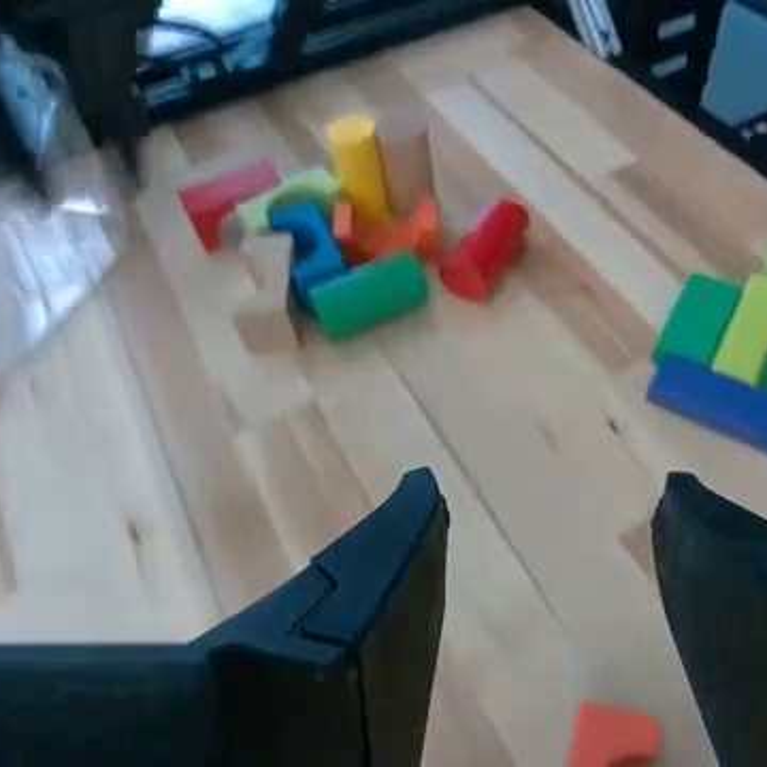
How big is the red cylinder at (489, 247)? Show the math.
Real span ~ 6.7 cm
Edges: (455, 295), (520, 205)
Span in pixels = sqrt((520 - 455)**2 + (295 - 205)**2) = 111 px
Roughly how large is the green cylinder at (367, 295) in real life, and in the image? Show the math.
Real span ~ 6.1 cm
Edges: (318, 317), (422, 272)
Span in pixels = sqrt((422 - 318)**2 + (317 - 272)**2) = 113 px
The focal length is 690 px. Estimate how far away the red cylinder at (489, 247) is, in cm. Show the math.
Distance = focal length * real span / span in pixels = 690 * 6.7 / 111 = 41.6 cm
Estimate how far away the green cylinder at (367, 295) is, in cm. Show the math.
Distance = focal length * real span / span in pixels = 690 * 6.1 / 113 = 37.2 cm
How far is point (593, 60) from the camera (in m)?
0.541
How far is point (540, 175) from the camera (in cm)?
46.1
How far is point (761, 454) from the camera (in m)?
0.330
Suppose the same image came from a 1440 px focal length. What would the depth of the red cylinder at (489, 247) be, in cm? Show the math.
Distance = focal length * real span / span in pixels = 1440 * 6.7 / 111 = 86.9 cm
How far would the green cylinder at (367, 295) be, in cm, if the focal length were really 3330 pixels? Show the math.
Distance = focal length * real span / span in pixels = 3330 * 6.1 / 113 = 179.8 cm
